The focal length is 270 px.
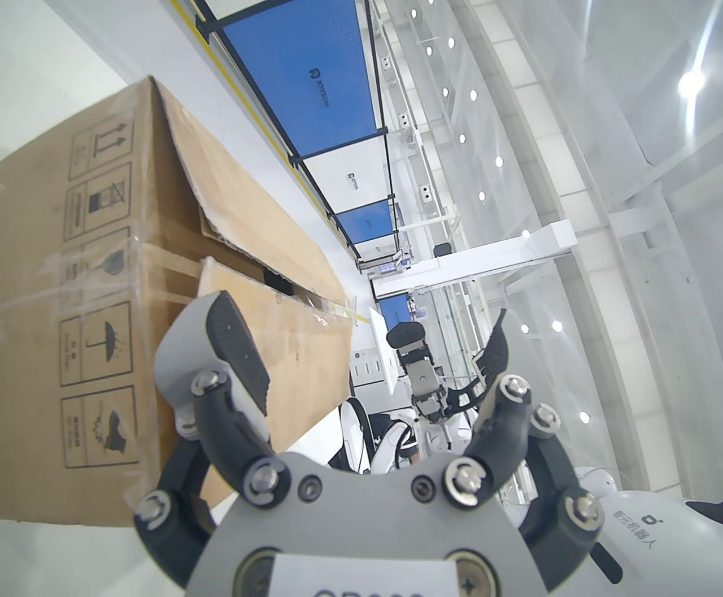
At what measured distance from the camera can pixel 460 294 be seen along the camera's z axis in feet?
23.057

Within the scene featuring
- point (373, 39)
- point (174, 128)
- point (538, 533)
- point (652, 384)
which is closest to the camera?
point (538, 533)

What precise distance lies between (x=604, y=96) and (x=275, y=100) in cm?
514.6

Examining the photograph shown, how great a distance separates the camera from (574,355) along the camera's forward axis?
18.383 ft

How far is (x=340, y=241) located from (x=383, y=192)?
4.226 feet

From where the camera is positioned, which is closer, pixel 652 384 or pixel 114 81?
pixel 114 81

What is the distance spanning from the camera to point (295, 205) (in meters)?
2.927

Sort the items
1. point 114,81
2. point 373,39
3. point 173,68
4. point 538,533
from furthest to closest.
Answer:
1. point 373,39
2. point 173,68
3. point 114,81
4. point 538,533

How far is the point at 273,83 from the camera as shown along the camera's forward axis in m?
2.189

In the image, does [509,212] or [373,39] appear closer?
[373,39]

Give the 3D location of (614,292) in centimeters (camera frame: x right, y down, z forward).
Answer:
(459.1, -10.5, 483.8)

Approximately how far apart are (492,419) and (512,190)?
6924 millimetres

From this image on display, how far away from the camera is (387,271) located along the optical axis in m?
6.196

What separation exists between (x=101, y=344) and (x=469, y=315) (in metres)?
7.275

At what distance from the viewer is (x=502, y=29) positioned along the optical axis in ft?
16.340

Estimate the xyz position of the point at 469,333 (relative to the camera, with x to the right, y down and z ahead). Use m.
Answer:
(2.543, 0.889, 6.863)

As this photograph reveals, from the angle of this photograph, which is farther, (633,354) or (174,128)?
(633,354)

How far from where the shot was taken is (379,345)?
6.017 feet

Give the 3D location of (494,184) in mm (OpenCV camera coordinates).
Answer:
(2801, -2561, 5974)

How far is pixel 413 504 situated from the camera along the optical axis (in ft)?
0.185

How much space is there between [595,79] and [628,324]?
4.296 meters

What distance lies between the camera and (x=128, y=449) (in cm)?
10.8

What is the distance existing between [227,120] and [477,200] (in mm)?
6348
